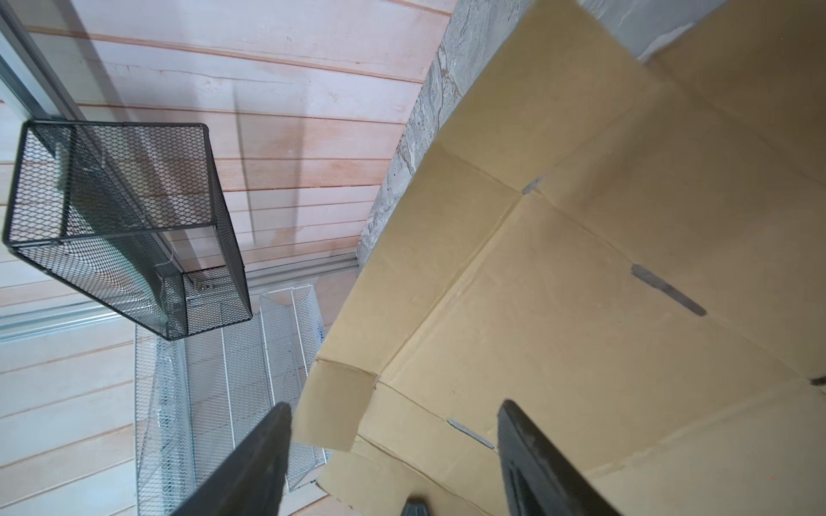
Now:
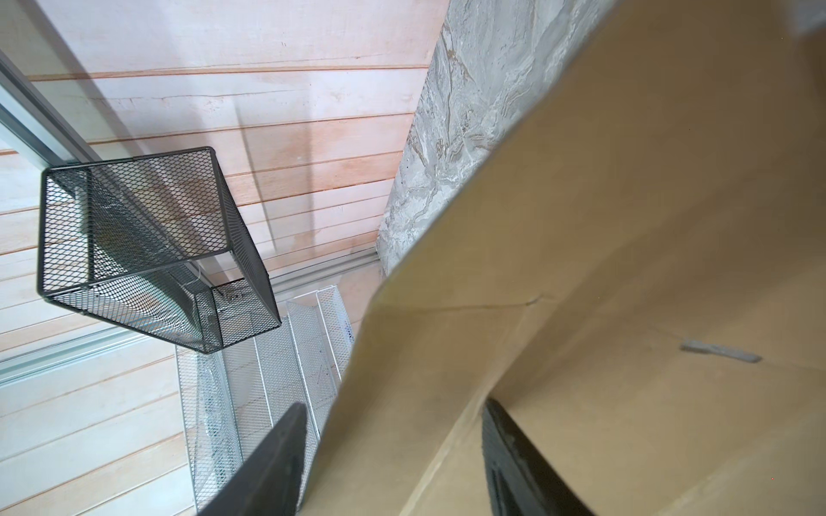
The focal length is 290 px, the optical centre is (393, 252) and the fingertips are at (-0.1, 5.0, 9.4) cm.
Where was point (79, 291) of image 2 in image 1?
[48, 246]
